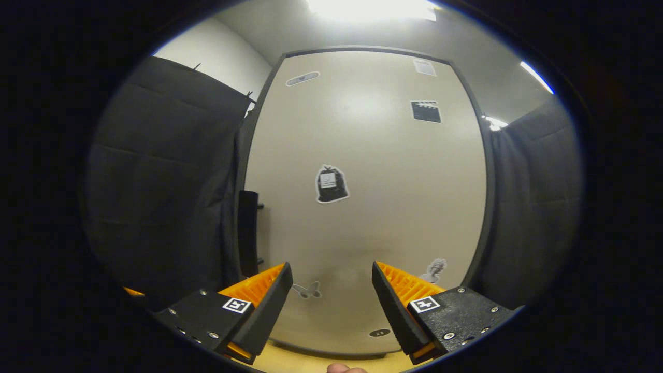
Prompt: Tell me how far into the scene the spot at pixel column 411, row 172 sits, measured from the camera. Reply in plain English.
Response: Somewhere near 19.7 centimetres.

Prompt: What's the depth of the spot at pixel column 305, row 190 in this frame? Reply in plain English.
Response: The camera is 21.9 centimetres from the spot at pixel column 305, row 190.

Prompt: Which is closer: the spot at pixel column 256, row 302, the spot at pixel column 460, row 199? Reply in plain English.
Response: The spot at pixel column 256, row 302 is nearer the lens.

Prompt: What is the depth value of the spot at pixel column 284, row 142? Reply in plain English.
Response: Depth: 22.9 centimetres.

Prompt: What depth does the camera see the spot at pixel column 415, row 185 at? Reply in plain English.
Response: 19.5 centimetres from the camera.

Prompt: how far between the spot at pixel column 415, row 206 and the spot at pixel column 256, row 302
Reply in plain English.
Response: Looks like 20.5 centimetres.

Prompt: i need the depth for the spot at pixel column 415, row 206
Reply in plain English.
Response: Maybe 19.4 centimetres.

